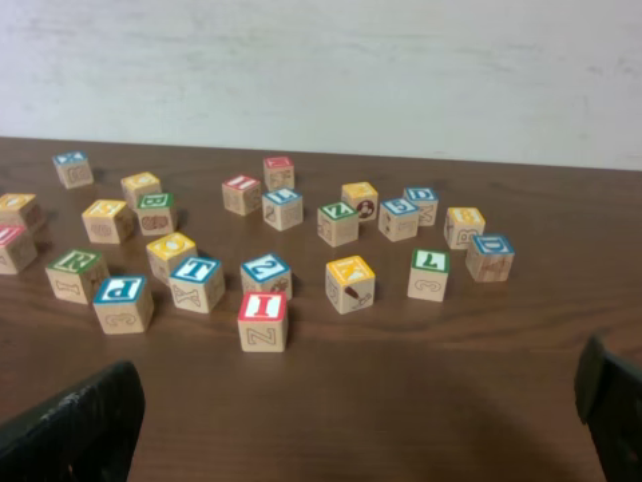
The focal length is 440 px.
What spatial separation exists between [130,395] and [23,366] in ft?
0.89

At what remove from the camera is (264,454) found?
0.25 m

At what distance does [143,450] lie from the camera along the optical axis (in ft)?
0.82

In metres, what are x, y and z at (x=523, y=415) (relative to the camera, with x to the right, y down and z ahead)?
(0.126, 0.109, 0.260)

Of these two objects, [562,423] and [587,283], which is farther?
[587,283]

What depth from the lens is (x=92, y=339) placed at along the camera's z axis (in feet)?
1.06

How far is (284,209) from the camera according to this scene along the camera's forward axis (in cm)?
42.7

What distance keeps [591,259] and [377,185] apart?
0.24 m

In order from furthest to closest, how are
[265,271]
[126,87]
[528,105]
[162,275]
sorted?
[126,87], [528,105], [162,275], [265,271]

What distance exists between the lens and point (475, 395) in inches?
10.80

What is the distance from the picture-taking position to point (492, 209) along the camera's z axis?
1.565 feet

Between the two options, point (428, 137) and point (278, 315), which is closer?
point (278, 315)

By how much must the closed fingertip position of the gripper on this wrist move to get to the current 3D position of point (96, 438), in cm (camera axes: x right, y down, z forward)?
(-4.7, 0.1, -1.4)

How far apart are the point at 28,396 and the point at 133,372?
0.25 metres

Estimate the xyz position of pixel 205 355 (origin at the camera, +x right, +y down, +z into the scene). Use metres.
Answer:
(-0.080, 0.079, 0.309)

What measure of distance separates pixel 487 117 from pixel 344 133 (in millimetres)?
193

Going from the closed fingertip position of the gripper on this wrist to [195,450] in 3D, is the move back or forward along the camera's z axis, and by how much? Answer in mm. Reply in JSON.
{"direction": "forward", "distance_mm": 156}

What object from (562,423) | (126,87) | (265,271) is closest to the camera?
(562,423)

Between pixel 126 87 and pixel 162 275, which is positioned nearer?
pixel 162 275

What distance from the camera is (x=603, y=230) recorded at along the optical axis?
43.7 cm

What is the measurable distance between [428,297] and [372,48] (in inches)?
13.36

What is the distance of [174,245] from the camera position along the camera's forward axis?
14.39 inches

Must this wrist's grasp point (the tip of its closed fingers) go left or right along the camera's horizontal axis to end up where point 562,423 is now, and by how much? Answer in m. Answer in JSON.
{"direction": "right", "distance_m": 0.141}

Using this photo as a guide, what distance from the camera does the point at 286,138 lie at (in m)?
0.61

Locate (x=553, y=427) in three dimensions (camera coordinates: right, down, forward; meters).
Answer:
(0.141, 0.113, 0.252)

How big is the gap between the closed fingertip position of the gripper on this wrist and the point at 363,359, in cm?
21.4

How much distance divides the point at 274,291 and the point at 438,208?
0.755ft
